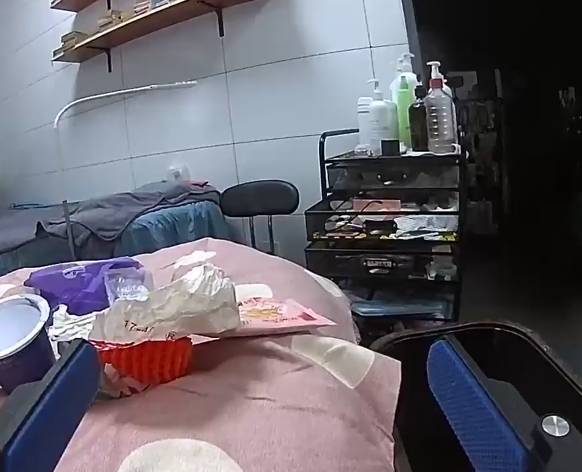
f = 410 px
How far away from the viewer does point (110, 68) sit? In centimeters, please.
About 177.7 centimeters.
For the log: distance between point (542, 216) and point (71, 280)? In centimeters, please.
About 342.5 centimeters.
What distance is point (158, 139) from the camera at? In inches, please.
About 69.3 inches.
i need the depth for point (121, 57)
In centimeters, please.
About 173.8 centimeters.
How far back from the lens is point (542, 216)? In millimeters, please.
About 2901 millimeters.
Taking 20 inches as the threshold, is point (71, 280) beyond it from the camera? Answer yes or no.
No.
